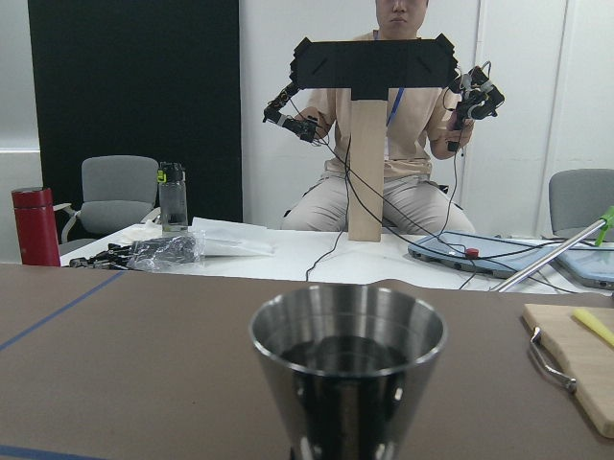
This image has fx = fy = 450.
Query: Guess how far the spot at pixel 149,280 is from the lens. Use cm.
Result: From the viewpoint of this photo, the spot at pixel 149,280 is 72 centimeters away.
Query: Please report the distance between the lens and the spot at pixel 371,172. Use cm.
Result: Measured from the camera, the spot at pixel 371,172 is 125 centimeters away.
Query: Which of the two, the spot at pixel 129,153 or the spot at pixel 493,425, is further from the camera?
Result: Of the spot at pixel 129,153 and the spot at pixel 493,425, the camera is farther from the spot at pixel 129,153.
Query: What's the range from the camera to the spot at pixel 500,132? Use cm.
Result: The camera sees the spot at pixel 500,132 at a depth of 240 centimeters.
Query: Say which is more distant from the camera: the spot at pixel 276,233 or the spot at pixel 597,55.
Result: Measured from the camera, the farther of the spot at pixel 276,233 and the spot at pixel 597,55 is the spot at pixel 597,55.
